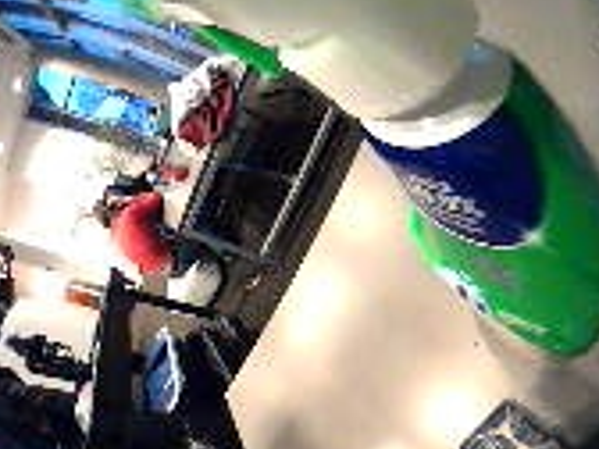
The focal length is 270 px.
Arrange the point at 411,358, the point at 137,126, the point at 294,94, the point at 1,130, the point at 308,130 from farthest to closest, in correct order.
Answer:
the point at 137,126 > the point at 1,130 > the point at 294,94 > the point at 308,130 > the point at 411,358

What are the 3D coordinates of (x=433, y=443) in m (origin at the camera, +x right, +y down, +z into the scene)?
(0.125, 0.166, 0.174)

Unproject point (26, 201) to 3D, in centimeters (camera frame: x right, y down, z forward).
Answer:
(-559.9, -83.3, 390.6)

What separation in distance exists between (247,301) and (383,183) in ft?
4.561

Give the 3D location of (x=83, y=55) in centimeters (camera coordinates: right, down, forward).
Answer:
(-386.2, -371.0, 390.4)

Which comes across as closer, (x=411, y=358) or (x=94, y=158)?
(x=411, y=358)

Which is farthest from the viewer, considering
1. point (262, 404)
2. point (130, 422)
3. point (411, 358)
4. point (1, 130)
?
point (1, 130)

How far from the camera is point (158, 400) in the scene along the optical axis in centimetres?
64.3

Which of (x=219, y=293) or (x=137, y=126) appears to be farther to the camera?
(x=137, y=126)

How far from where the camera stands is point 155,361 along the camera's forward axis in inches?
33.50

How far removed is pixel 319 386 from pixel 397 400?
9.9 centimetres

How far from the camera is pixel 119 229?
1.500 meters

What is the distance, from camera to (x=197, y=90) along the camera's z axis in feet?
4.034

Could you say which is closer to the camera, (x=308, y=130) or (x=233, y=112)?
(x=233, y=112)

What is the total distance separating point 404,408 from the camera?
0.683ft

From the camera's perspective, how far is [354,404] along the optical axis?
0.796ft

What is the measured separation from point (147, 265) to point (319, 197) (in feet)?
3.840

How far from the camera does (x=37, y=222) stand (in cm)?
404.9

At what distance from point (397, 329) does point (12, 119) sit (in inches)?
273.16

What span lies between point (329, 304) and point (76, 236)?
6.369 m

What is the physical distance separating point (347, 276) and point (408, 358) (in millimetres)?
121

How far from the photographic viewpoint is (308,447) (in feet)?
0.815

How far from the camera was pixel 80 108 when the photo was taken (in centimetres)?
447.7
